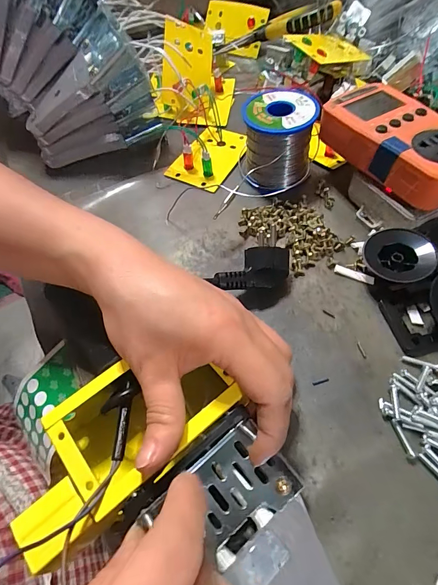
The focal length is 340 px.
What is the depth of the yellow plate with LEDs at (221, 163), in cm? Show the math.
Edges: (164, 175), (246, 137)
Actual size ≈ 9.4 cm
Size in pixels = √((246 - 164)² + (175 - 137)²) = 90 px
Distance = focal length × actual size / size in pixels = 340 × 9.4 / 90 = 35.5 cm
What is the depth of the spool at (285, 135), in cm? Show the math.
Edges: (281, 88), (281, 191)
Actual size ≈ 9.6 cm
Size in pixels = 191 - 88 = 103 px
Distance = focal length × actual size / size in pixels = 340 × 9.6 / 103 = 31.7 cm
